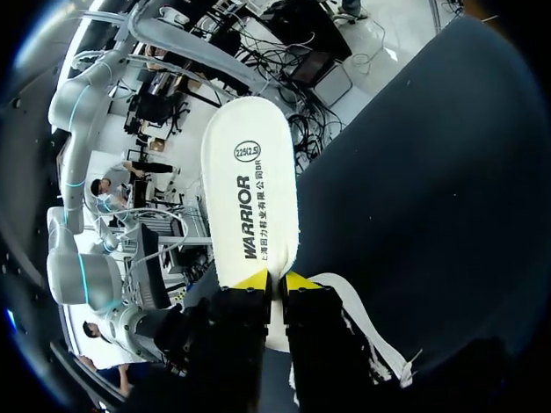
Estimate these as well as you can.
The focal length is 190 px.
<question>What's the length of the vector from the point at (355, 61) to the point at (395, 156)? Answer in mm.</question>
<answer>About 1302 millimetres apart.</answer>
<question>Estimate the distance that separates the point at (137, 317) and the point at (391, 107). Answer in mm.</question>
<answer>My estimate is 469 millimetres.</answer>
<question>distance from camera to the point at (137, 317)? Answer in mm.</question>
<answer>Estimated at 181 millimetres.</answer>
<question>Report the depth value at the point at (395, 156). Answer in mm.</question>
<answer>I'd say 186 millimetres.</answer>
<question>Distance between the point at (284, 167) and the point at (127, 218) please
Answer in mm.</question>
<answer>1875 millimetres</answer>
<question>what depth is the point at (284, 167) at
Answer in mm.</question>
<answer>It's about 106 millimetres away.</answer>
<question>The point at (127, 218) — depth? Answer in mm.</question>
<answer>That's 1346 millimetres.</answer>
